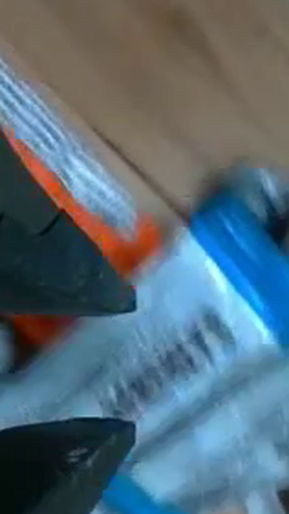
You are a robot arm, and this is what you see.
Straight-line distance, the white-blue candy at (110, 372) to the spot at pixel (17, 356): 0.020 meters.
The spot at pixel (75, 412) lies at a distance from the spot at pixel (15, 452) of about 0.038 meters.
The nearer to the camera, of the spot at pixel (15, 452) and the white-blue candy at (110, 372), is the spot at pixel (15, 452).
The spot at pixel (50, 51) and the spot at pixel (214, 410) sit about 0.079 meters from each other.
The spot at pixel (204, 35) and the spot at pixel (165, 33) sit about 0.007 meters from each other.
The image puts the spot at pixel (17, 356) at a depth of 0.125 meters.
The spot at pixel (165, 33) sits 0.116 meters from the camera.
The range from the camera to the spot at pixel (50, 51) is 0.118 meters.
